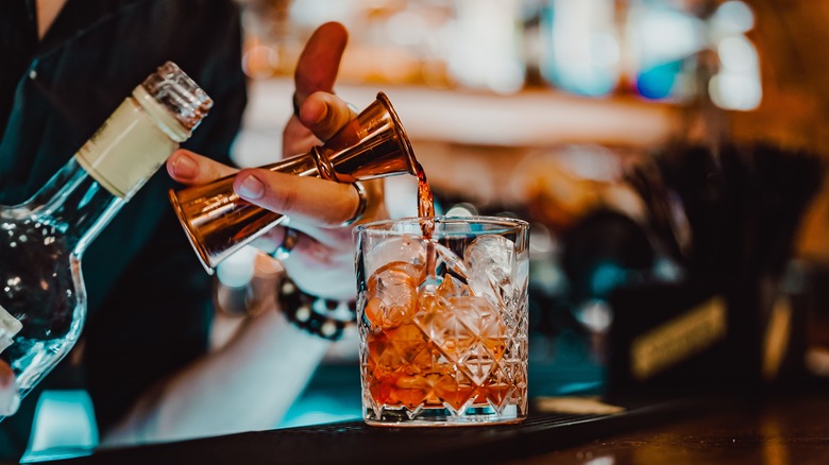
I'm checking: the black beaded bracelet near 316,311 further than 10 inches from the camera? Yes
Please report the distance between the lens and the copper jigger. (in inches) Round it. It's about 24 inches away.
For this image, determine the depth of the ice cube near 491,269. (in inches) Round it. Maybe 23 inches.
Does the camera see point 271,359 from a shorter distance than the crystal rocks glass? No
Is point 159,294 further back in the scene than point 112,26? Yes
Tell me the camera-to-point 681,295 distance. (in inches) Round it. Somewhere near 35 inches.
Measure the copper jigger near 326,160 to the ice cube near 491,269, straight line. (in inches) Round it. Approximately 4 inches.
